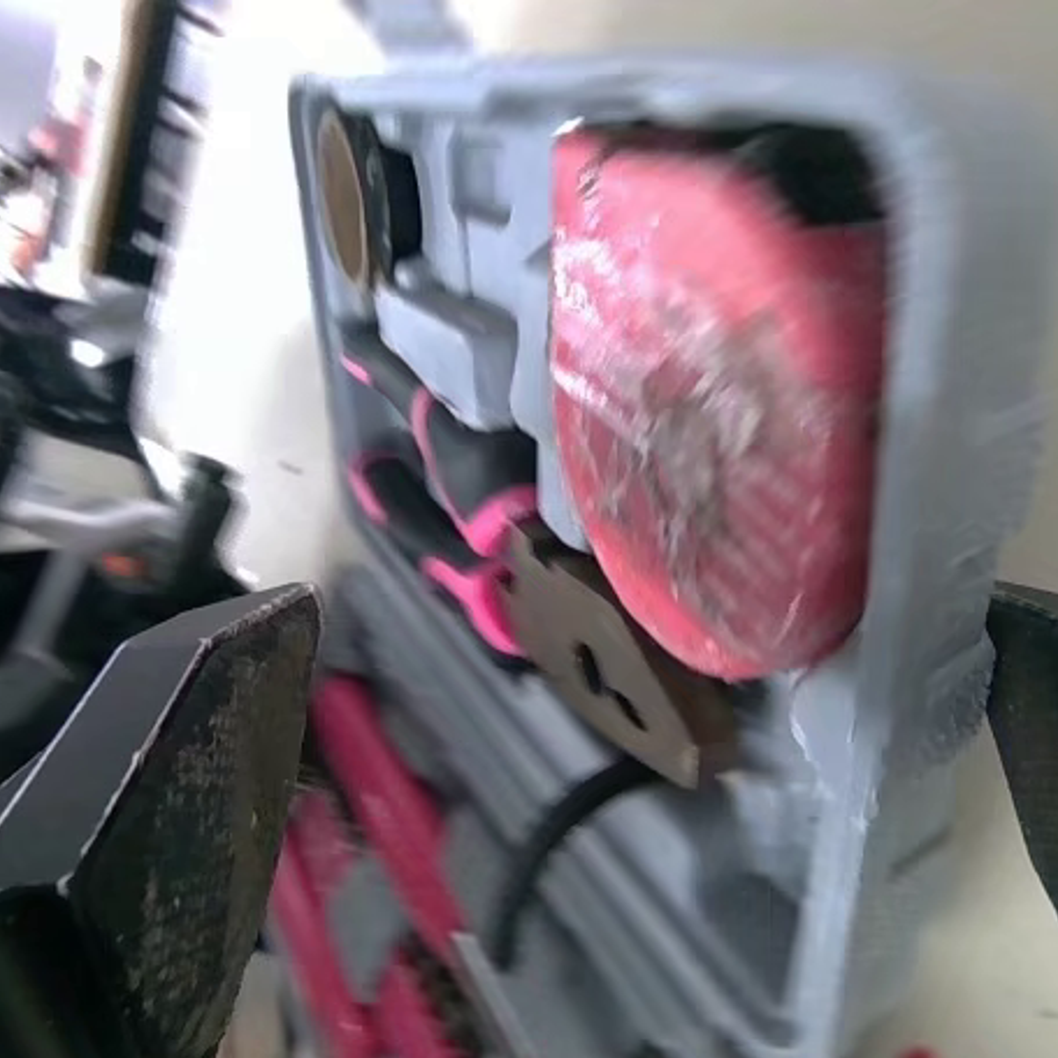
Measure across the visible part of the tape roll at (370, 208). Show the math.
Real span ≈ 3.0 cm
Endpoints: (358, 118), (379, 276)
Span in pixels = √((379 − 358)² + (276 − 118)²) = 159 px
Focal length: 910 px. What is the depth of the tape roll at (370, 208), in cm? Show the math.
Depth = focal length × real span ÷ span in pixels = 910 × 3.0 ÷ 159 = 17.2 cm
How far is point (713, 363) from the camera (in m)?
0.083
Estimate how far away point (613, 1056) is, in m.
0.152
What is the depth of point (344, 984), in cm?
23.8
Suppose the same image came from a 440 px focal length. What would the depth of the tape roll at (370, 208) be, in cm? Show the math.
Depth = focal length × real span ÷ span in pixels = 440 × 3.0 ÷ 159 = 8.3 cm
